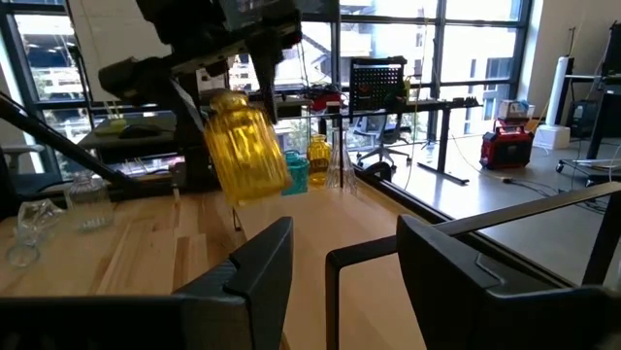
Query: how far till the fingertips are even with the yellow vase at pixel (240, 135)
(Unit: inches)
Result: 6.6 inches.
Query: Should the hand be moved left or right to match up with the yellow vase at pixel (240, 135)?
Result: Left.
